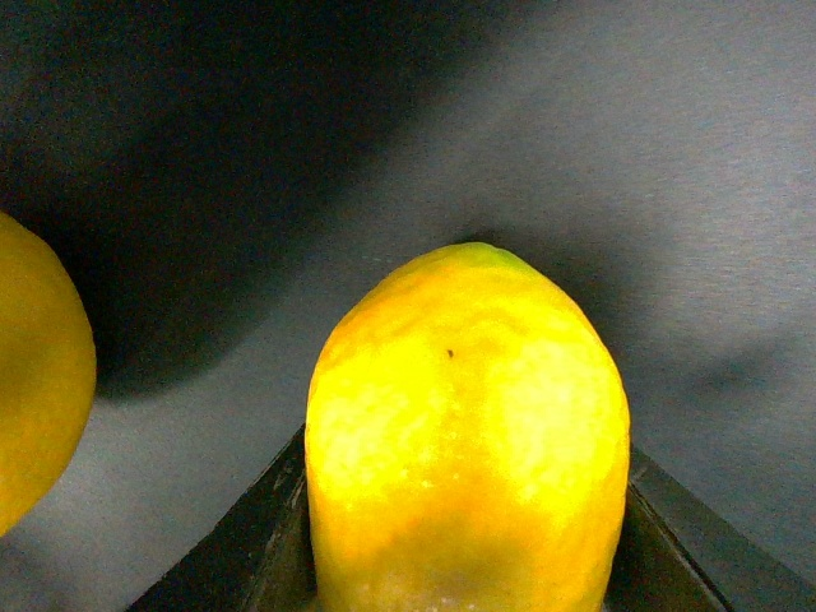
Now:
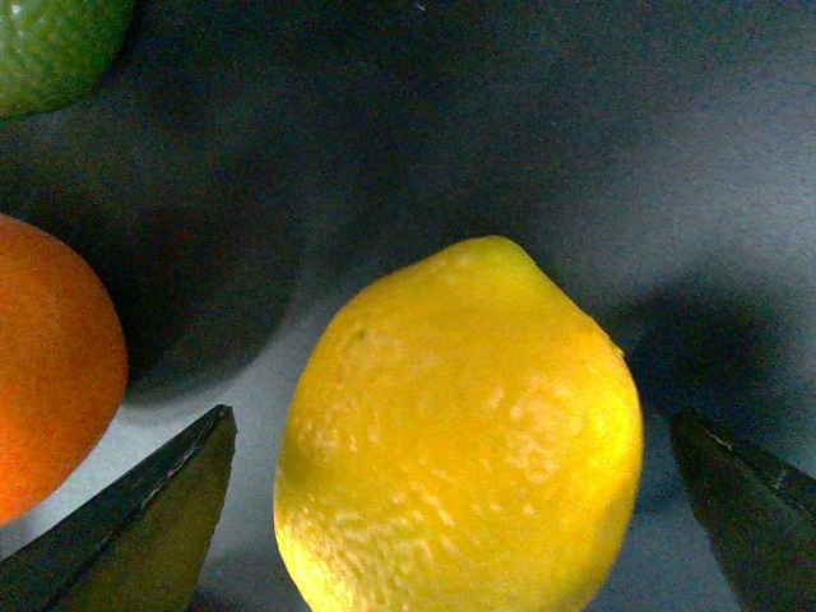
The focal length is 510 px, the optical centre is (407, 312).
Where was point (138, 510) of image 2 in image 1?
on the gripper
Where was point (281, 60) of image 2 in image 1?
out of view
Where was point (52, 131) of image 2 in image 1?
out of view
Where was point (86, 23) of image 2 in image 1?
out of view
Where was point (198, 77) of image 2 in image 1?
out of view
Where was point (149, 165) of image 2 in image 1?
out of view
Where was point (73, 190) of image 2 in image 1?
out of view
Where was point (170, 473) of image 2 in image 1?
on the gripper
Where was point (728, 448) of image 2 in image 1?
on the gripper
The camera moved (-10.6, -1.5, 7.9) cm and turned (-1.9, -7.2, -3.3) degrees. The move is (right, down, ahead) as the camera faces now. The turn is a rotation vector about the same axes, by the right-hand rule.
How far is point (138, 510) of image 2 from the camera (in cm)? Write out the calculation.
In image 1: it moves with the camera, so can't triangulate
Depth ≈ 7.0 cm
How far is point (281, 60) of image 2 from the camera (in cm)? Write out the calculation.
In image 1: out of view, so can't triangulate
Depth ≈ 13.2 cm
